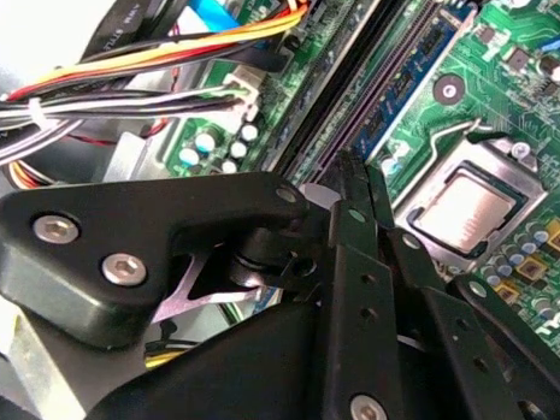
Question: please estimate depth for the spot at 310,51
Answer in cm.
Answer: 17.3 cm from the camera.

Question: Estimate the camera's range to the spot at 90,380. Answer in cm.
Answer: I'd estimate 7.0 cm.

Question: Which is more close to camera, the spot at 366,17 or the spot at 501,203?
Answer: The closer one is the spot at 366,17.

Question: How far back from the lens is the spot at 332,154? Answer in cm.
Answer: Approximately 19.0 cm.

